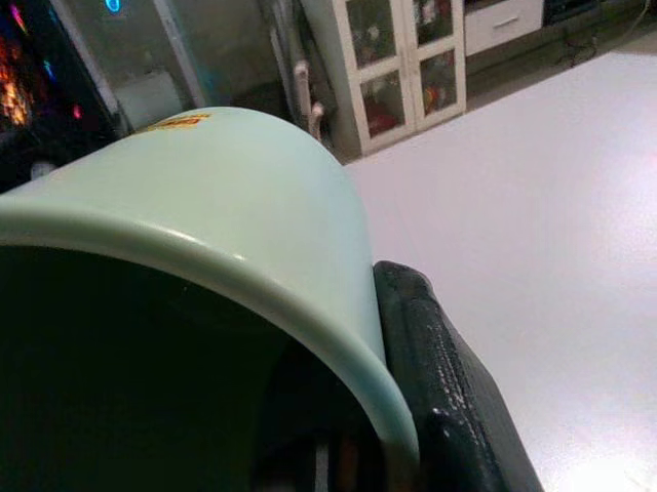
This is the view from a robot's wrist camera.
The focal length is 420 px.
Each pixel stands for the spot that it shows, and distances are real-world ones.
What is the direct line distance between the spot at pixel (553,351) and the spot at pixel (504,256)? 10.9 centimetres
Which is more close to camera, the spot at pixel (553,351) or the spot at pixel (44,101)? the spot at pixel (553,351)
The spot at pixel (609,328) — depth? 30.0 centimetres
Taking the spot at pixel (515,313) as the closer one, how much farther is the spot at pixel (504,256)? 5.3 centimetres
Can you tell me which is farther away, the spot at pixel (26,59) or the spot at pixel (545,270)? the spot at pixel (26,59)
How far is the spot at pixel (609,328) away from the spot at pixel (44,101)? 106.3 centimetres
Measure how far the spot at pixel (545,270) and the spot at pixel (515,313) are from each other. 5.6 centimetres
